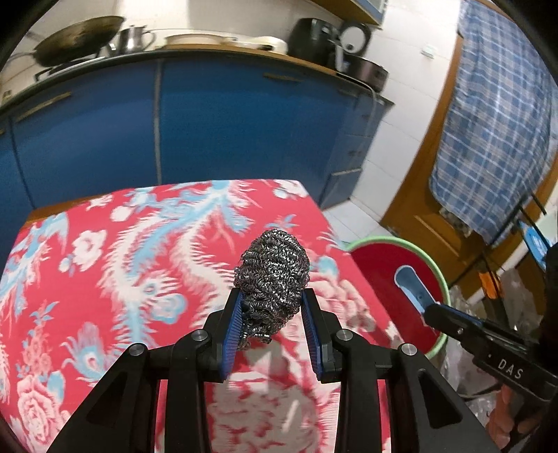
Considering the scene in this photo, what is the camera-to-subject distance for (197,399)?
0.148ft

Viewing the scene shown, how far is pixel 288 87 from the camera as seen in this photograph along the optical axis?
22.27 inches

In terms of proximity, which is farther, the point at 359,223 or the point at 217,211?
the point at 359,223

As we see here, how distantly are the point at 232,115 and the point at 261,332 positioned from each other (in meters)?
0.589

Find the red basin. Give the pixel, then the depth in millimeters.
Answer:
(377, 265), 413 millimeters

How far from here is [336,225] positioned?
4.133 feet

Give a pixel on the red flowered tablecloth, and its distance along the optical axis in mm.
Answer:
(105,279), 187 mm

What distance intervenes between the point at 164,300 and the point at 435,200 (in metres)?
1.386

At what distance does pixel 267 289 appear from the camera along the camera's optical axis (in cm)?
10.5

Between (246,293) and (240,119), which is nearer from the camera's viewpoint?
(246,293)

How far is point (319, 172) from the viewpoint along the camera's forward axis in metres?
1.026

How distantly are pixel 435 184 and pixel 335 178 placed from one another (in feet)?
1.988

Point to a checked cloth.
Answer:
[495,115]

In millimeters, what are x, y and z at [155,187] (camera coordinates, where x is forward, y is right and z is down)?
(311, -198, -84)

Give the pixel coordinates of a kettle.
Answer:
[134,37]

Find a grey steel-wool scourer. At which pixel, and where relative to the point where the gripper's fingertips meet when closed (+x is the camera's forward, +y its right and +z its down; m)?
[274, 270], offset (-0.021, 0.000, -0.018)

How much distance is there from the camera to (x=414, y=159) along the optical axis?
1.014 meters

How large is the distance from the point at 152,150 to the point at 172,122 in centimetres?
8.6

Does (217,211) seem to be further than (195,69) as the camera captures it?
No

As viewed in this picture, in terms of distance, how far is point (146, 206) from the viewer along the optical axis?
11.07 inches

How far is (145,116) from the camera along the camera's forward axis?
37.5 centimetres

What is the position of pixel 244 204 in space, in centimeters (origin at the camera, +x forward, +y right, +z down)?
(32.6, -4.5, -5.3)

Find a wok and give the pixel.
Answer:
[77,38]
